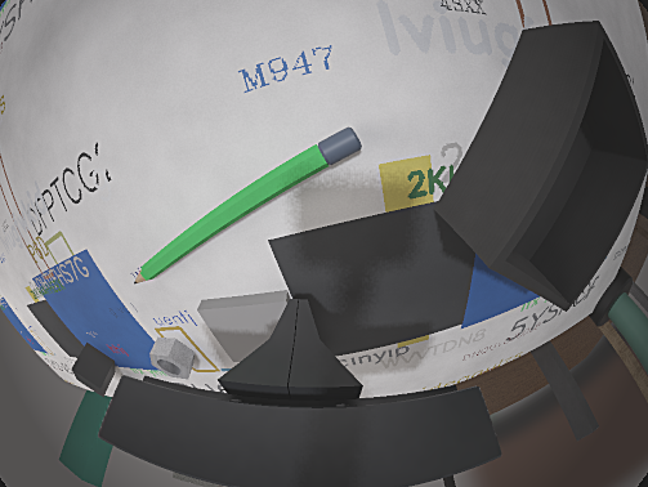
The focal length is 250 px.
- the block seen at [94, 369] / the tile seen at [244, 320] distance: 22 cm
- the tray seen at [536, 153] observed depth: 6 cm
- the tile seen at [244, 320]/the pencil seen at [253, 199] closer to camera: the pencil
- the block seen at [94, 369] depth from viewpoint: 16 cm
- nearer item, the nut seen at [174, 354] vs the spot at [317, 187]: the spot at [317, 187]
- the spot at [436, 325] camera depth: 15 cm
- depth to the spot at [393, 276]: 13 cm
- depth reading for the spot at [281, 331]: 10 cm
